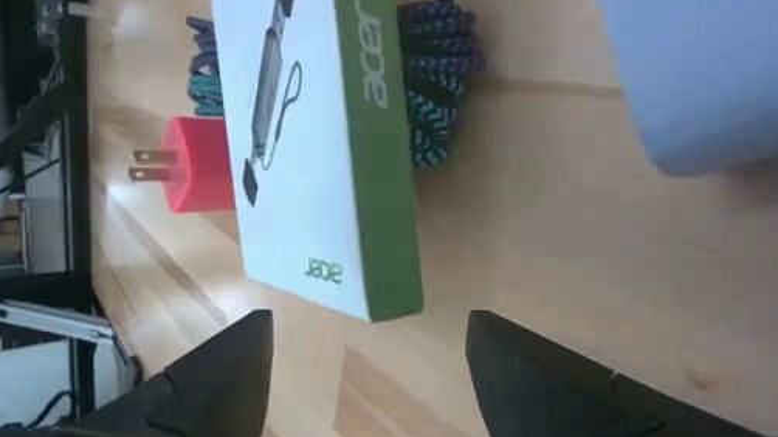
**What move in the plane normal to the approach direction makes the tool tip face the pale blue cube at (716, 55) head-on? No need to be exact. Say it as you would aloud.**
right by forty millimetres, up by fifty-six millimetres

